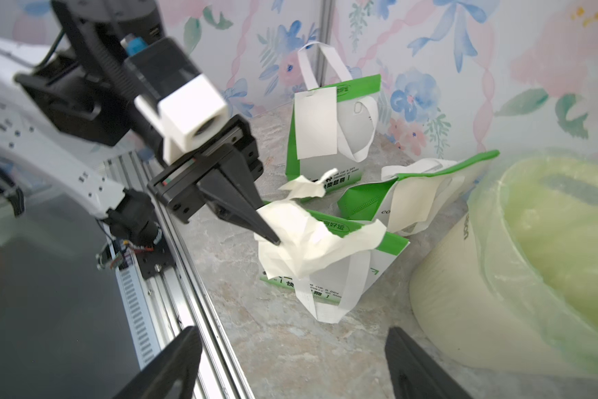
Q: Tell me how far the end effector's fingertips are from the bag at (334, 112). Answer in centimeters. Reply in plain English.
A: It's 44.9 centimetres.
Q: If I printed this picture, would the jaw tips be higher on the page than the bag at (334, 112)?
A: No.
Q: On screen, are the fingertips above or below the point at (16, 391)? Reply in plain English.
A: The fingertips appear above the point at (16, 391) in the camera image.
